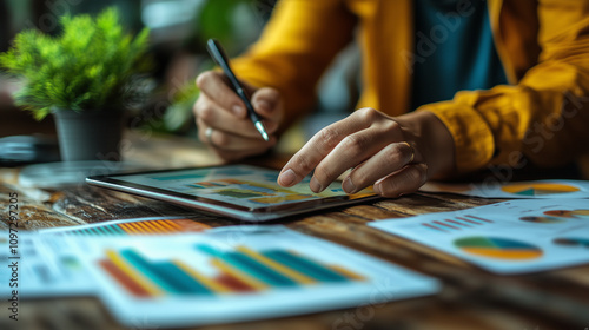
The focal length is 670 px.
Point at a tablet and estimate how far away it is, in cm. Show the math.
Position in the image: (232, 191)
Endpoints: (86, 179), (374, 198)
Size in the image = sqrt((374 - 86)**2 + (198 - 179)**2) = 289 px
True size ~ 28.2 cm
Depth = focal length * true size / size in the image = 670 * 28.2 / 289 = 65.4 cm
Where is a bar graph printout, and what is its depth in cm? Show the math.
Position in the image: (243, 276)
Endpoints: (97, 276), (431, 278)
Size in the image = sqrt((431 - 97)**2 + (278 - 276)**2) = 334 px
True size ~ 23.1 cm
Depth = focal length * true size / size in the image = 670 * 23.1 / 334 = 46.3 cm
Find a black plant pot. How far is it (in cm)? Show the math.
Position in the image: (88, 134)
Endpoints: (58, 131), (120, 138)
Size in the image = sqrt((120 - 58)**2 + (138 - 131)**2) = 62 px
True size ~ 7.8 cm
Depth = focal length * true size / size in the image = 670 * 7.8 / 62 = 84.3 cm
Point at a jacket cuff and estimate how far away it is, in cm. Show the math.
Position in the image: (465, 134)
Endpoints: (443, 101), (485, 165)
Size in the image = sqrt((485 - 443)**2 + (165 - 101)**2) = 77 px
True size ~ 8.8 cm
Depth = focal length * true size / size in the image = 670 * 8.8 / 77 = 76.6 cm
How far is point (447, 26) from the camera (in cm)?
113.4
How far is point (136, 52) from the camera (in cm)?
84.6
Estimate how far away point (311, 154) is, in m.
0.645
